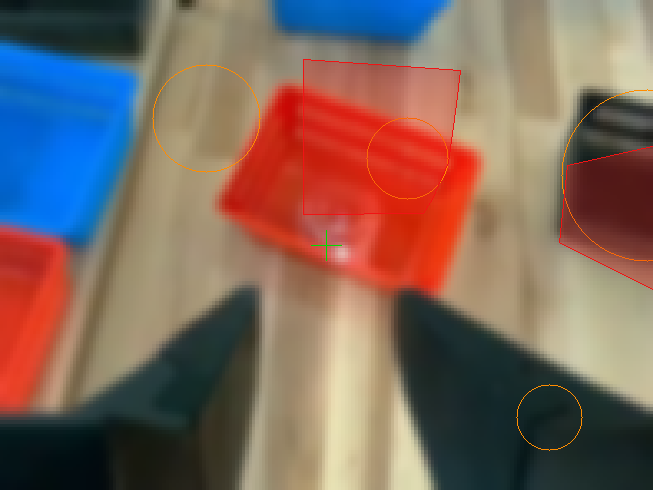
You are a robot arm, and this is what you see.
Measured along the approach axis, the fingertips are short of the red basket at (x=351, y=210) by 284 millimeters.
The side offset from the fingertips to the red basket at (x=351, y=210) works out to 37 millimeters right.
